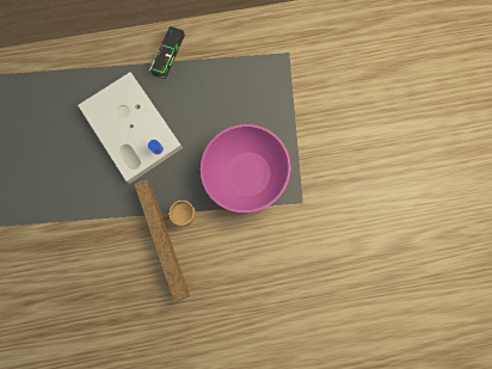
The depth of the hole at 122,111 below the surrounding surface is 0.2in.
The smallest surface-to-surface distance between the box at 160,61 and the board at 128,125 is 0.9in.
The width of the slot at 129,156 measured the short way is 0.7in.
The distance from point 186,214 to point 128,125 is 6.1in.
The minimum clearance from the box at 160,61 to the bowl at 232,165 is 5.4in.
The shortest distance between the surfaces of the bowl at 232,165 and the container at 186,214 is 1.3in.
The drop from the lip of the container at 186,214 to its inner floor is 0.5in.
